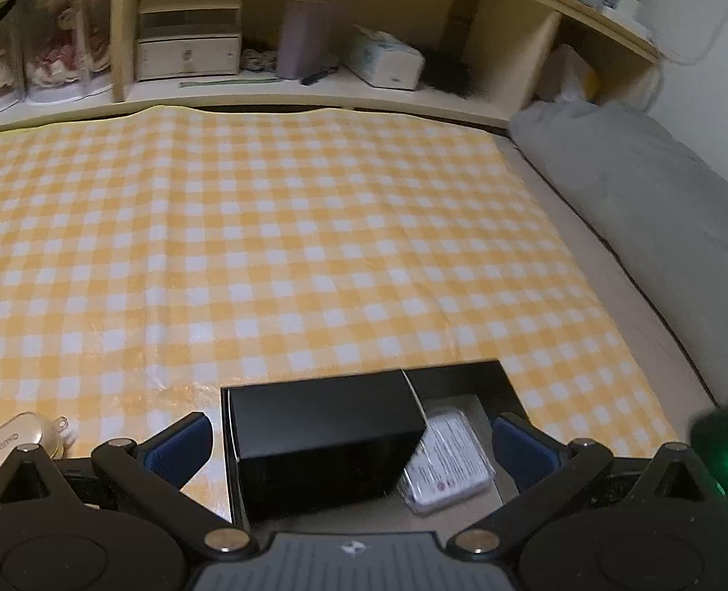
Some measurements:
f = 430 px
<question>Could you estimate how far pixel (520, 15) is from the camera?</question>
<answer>679mm</answer>
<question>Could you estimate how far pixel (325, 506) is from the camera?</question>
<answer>266mm</answer>
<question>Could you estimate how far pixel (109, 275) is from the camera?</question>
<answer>355mm</answer>
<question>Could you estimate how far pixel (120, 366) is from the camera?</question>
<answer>303mm</answer>
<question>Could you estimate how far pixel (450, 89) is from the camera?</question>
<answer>816mm</answer>
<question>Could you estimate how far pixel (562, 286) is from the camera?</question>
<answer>503mm</answer>
